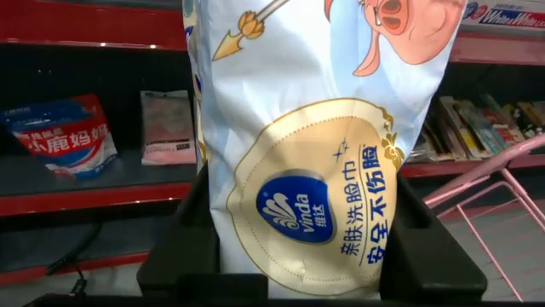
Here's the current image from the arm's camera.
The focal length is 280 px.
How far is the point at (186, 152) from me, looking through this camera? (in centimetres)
64.2 cm.
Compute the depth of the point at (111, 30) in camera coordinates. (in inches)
11.4 in.
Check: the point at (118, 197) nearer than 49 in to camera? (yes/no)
Yes.
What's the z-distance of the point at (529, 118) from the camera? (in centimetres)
103.6 cm.
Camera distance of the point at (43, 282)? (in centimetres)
82.3 cm.
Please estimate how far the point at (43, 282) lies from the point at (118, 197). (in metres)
0.489 m.
